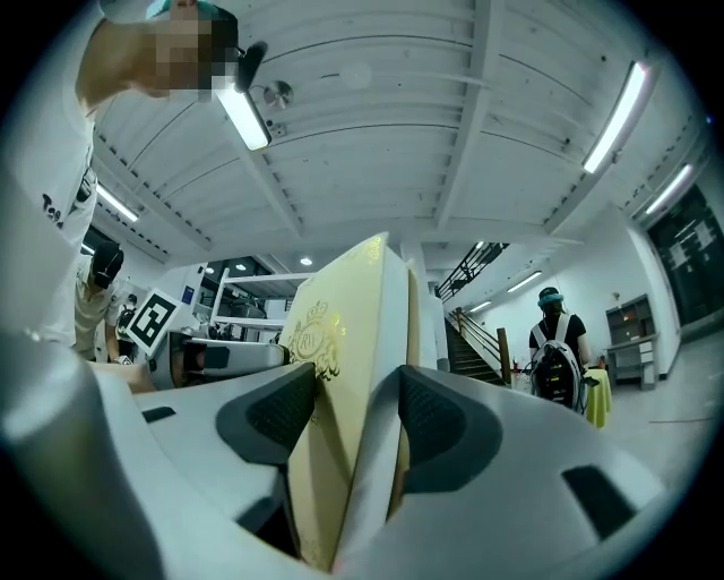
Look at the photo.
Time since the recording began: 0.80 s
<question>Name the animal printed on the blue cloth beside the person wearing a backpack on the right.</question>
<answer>The cloth is yellow, with no animal visible.</answer>
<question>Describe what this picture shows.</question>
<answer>A fisheye view from a gripper shows its two jaws holding a pale yellow, box-like item with gold decoration, in a large white-ceilinged room with several people and a staircase.</answer>
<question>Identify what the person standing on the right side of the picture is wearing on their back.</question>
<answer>A backpack</answer>
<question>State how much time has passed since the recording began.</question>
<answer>0.80 s</answer>
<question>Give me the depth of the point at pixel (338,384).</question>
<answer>approx. 9.1 cm</answer>
